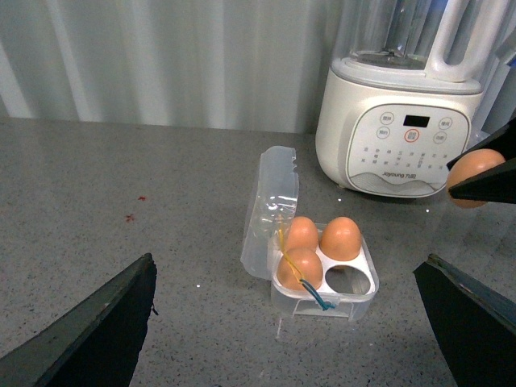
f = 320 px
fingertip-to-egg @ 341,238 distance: 9 inches.
